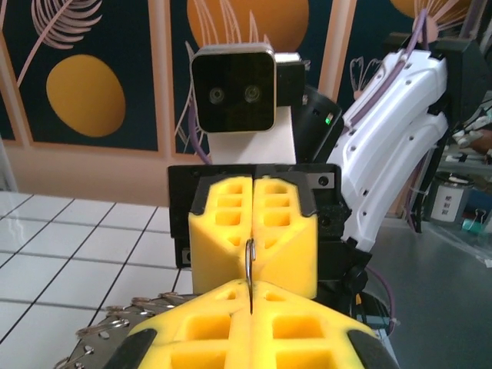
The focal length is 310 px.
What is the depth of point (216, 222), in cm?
12.1
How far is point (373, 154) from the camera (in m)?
0.327
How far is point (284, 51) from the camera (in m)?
0.605
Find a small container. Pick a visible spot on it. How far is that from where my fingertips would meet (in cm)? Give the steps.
Where the fingertips would meet: pixel (249, 296), depth ≈ 9.4 cm
Small container: pixel (450, 188), depth ≈ 66.6 cm
Ahead = object depth - fingertip depth = 66.6 - 9.4 = 57.2 cm
Right of the fingertips ≈ 45.3 cm
Down from the fingertips ≈ -2.9 cm
Distance = sqrt(ahead^2 + right^2 + down^2) = sqrt(57.2^2 + 45.3^2 + (-2.9)^2) = 73.0 cm
